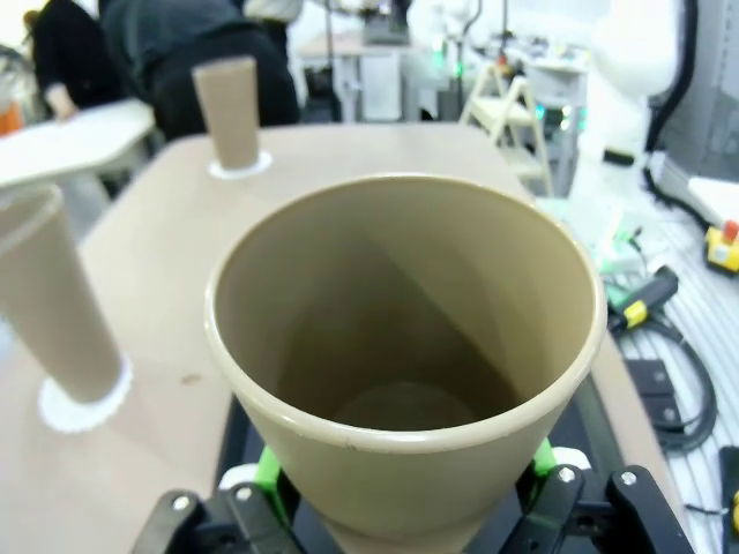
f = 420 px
[request] What depth does the camera see point column 46, row 177 at?
[A] 120.6 centimetres
[B] 70.7 centimetres
[reply] B
[request] What depth does the camera see point column 455, row 283 at?
[A] 23.4 centimetres
[B] 12.7 centimetres
[reply] B
[request] What depth does the camera see the cup @ column 405, row 346 at?
[A] 7.1 centimetres
[B] 14.7 centimetres
[reply] B
[request] What depth does the camera see point column 248, row 314 at?
[A] 9.9 centimetres
[B] 3.7 centimetres
[C] 6.0 centimetres
[reply] A
[request] What depth does the camera see point column 551, row 479 at?
[A] 26.5 centimetres
[B] 9.1 centimetres
[C] 45.3 centimetres
[D] 15.5 centimetres
[reply] B
[request] What depth does the camera see point column 105, row 169 at?
[A] 152.7 centimetres
[B] 75.3 centimetres
[reply] B
[request] How far is point column 105, row 169 from the cup @ column 405, row 346?
[A] 41.0 centimetres
[B] 8.8 centimetres
[C] 19.1 centimetres
[D] 88.4 centimetres
[reply] D
[request] From the camera, how far is point column 241, row 283?
[A] 9.6 centimetres
[B] 5.7 centimetres
[reply] A
